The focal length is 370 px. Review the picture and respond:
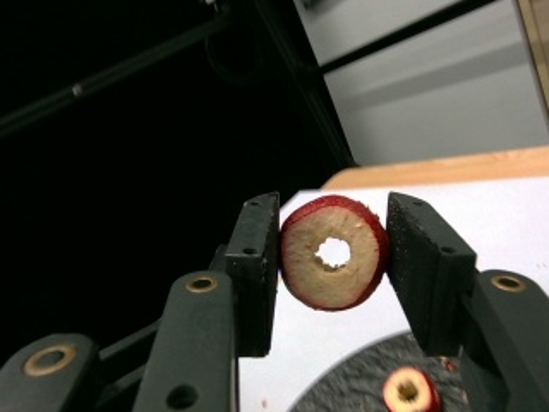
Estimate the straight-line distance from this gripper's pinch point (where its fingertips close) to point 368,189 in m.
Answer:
0.437

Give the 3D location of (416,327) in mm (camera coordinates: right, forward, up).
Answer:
(33, 83, -28)

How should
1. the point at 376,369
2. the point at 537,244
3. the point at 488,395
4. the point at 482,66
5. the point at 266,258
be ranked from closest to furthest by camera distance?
the point at 488,395 < the point at 266,258 < the point at 376,369 < the point at 537,244 < the point at 482,66

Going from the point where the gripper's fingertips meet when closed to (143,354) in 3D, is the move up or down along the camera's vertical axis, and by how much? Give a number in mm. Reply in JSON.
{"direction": "down", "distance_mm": 21}

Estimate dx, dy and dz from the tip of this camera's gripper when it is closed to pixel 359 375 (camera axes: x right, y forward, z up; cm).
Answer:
(3.7, 12.4, -10.2)

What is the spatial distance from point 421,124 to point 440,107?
111 mm

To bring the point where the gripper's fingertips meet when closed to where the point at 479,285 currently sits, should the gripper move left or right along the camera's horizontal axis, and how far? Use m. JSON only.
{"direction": "right", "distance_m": 0.020}

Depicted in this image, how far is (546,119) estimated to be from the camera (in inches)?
47.85

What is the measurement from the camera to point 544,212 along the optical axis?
0.958 ft

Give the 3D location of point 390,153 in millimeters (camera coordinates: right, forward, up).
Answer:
(544, 1707, 245)

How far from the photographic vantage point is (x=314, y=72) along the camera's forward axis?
4.679 ft

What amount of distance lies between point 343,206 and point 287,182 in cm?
148.3

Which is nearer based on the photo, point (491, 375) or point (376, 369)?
point (491, 375)

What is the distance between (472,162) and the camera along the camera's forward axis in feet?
1.465

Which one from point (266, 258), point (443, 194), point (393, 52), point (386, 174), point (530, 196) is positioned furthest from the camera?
point (393, 52)

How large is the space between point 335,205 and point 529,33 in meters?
1.415

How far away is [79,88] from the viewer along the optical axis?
3.674ft

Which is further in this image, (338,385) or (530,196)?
(530,196)

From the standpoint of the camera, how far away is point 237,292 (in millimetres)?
77

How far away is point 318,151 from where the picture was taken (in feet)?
5.173

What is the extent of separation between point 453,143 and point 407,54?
1.328 ft

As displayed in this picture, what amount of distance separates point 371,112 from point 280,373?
1.528 metres

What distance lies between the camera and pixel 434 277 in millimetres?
74

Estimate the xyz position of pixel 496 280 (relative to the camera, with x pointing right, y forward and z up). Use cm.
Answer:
(4.2, 6.7, -1.4)

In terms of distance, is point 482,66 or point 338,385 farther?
point 482,66

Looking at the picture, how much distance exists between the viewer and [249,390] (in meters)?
0.309

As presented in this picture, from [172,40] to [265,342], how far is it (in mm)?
1376
